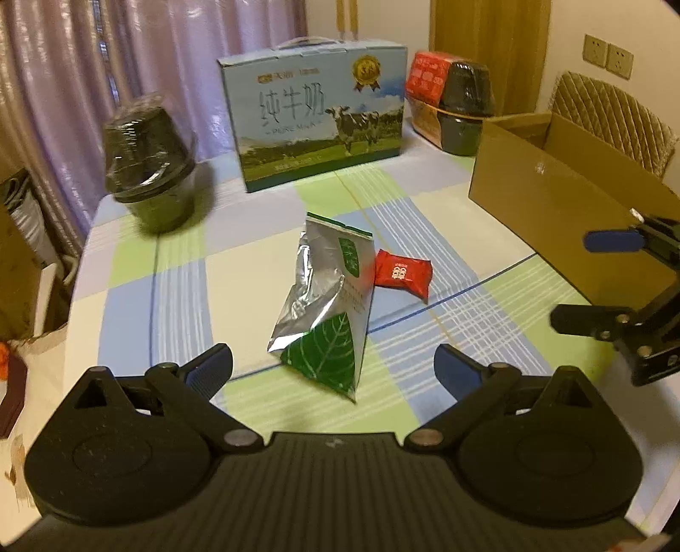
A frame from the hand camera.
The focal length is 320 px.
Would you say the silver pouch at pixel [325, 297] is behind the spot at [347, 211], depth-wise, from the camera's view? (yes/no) No.
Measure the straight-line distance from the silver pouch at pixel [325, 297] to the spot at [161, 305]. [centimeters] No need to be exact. Roughly 20cm.
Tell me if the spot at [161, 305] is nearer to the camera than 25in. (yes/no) Yes.
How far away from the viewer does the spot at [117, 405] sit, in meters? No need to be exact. Roughly 0.06m.
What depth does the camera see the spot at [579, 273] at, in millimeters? Roughly 301mm.
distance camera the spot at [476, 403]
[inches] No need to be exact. Roughly 3in.
